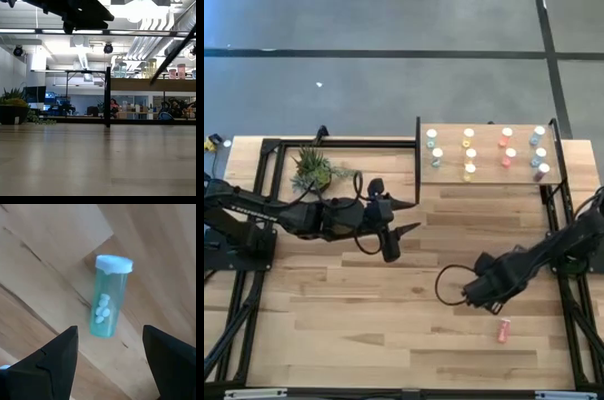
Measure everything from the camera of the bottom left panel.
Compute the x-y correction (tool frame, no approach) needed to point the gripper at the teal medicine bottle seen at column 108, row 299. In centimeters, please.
0.1 cm to the left, 0.6 cm up

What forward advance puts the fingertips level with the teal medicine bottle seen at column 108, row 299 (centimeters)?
4.3 cm

